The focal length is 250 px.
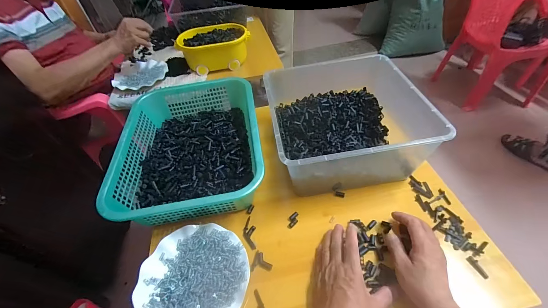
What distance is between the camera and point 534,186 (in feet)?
3.769

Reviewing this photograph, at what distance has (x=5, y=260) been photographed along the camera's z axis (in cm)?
68.1

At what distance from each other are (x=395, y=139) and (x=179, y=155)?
0.498 m

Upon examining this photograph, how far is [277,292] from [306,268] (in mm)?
61

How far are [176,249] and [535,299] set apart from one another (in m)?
0.573

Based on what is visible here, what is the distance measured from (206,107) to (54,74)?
495 millimetres

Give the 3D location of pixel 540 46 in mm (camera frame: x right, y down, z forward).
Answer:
(1253, -505, 1193)

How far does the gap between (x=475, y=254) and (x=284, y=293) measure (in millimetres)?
324

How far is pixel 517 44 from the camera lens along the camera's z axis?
126.0 cm

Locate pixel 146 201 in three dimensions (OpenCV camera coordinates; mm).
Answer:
(-254, 94, 506)

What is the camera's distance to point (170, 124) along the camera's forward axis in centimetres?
69.8

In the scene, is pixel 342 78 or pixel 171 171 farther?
pixel 342 78

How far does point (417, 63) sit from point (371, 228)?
181.2 centimetres

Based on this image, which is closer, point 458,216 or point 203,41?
point 458,216

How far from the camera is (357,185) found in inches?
19.97

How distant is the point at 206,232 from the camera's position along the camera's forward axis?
46.9 cm

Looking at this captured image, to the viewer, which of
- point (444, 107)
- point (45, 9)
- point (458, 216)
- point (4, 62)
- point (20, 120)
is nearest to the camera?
point (458, 216)

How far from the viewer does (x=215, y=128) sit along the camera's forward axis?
64.3cm

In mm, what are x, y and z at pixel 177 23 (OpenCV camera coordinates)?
(-356, -482, 935)

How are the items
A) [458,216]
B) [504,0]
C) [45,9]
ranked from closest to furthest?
[458,216] < [45,9] < [504,0]

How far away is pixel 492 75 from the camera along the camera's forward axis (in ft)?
4.115

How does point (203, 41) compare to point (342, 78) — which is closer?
point (342, 78)

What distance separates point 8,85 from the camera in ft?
2.269
